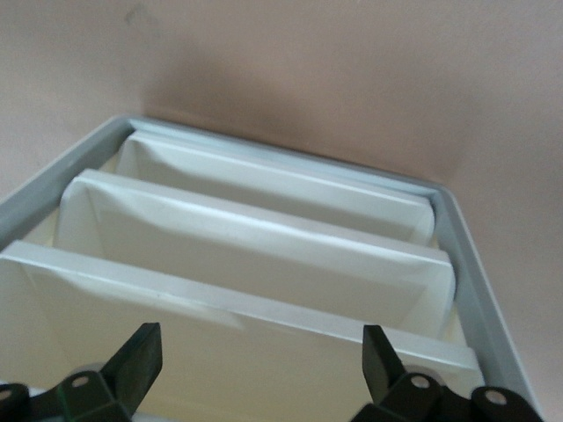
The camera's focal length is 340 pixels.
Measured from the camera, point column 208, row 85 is 264 millimetres away.
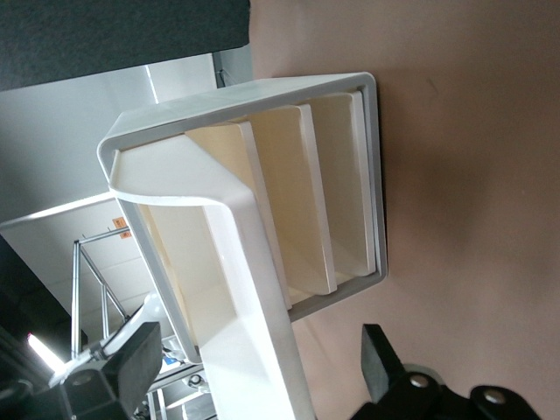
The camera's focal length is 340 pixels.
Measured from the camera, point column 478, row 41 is 253 millimetres away.
